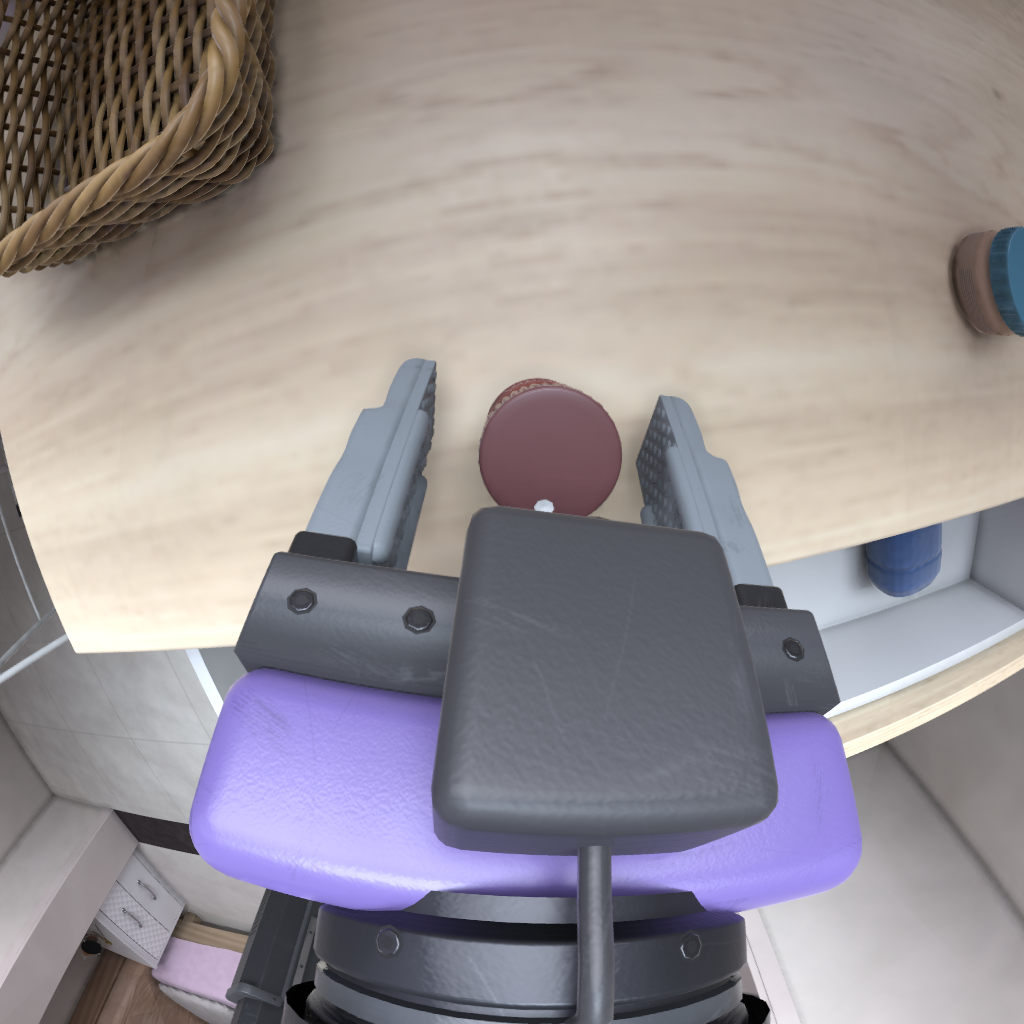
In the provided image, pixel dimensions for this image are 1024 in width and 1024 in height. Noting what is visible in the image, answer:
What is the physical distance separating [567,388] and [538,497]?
0.028m

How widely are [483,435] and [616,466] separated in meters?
0.034

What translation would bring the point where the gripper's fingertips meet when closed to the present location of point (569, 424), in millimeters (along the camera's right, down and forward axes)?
(4, 10, -34)

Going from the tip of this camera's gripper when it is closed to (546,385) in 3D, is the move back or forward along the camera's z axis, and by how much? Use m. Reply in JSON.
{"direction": "back", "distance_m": 0.036}

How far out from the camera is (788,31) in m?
0.125

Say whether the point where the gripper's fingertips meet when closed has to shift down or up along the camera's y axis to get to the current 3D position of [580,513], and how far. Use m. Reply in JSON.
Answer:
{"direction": "down", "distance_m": 0.031}

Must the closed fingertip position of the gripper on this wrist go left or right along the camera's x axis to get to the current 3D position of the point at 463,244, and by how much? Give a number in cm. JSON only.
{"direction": "left", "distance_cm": 2.7}

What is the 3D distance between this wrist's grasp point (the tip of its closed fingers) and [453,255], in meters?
0.068

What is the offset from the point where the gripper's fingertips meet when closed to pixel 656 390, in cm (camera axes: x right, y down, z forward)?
(4.4, -1.4, 2.2)

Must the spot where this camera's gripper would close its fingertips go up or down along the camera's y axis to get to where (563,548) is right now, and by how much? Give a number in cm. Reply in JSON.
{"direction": "down", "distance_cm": 3.5}

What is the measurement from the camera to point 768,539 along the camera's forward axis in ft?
0.640

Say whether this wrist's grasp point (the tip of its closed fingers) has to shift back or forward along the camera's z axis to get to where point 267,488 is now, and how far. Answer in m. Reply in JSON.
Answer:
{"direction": "forward", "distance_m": 0.030}

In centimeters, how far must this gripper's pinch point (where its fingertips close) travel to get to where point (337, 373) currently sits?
7.9

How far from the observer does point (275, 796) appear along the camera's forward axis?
1.88 inches

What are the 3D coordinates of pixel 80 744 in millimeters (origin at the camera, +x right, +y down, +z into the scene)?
(-1696, 914, 1299)

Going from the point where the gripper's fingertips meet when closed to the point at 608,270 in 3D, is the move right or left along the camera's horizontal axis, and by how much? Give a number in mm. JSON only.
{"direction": "right", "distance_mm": 25}

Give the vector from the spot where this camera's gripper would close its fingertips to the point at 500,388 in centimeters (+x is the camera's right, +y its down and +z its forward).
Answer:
(-1.4, -1.3, 2.1)

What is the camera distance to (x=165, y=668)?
117.0 centimetres

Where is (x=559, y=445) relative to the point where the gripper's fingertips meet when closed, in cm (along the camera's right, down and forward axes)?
(0.2, 1.5, -3.3)

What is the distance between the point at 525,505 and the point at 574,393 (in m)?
0.031
